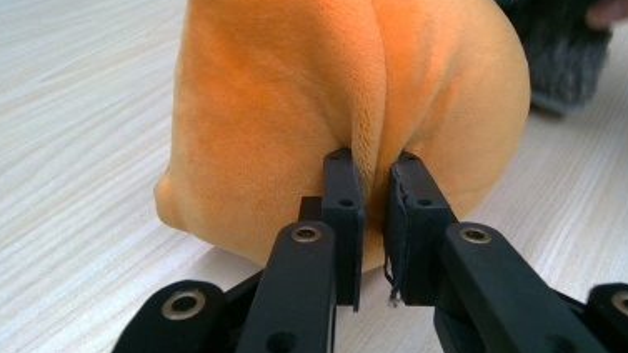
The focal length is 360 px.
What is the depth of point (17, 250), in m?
0.16
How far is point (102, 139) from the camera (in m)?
0.20
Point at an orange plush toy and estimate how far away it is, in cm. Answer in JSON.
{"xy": [302, 70], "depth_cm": 9.4}
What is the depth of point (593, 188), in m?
0.19
